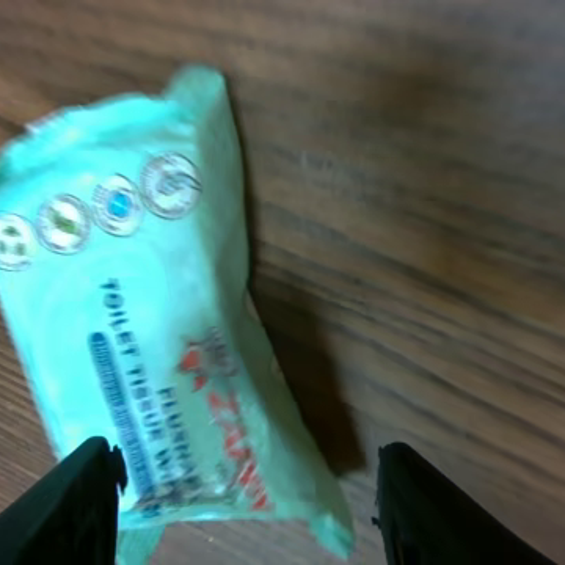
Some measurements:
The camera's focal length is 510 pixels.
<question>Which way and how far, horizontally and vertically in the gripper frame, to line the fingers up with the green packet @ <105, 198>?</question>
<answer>3.4 centimetres left / 4.1 centimetres up</answer>
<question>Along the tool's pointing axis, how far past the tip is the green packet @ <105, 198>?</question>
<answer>3.8 centimetres</answer>
